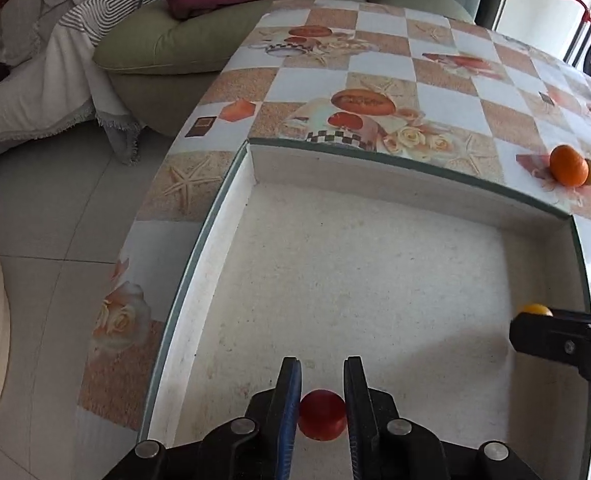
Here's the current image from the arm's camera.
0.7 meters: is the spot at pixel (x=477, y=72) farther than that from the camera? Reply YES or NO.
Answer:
NO
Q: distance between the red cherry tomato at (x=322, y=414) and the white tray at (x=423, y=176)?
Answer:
Estimated: 0.134 meters.
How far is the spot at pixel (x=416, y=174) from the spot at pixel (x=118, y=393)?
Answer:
About 0.207 meters.
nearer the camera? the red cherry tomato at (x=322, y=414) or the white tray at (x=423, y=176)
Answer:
The red cherry tomato is in front.
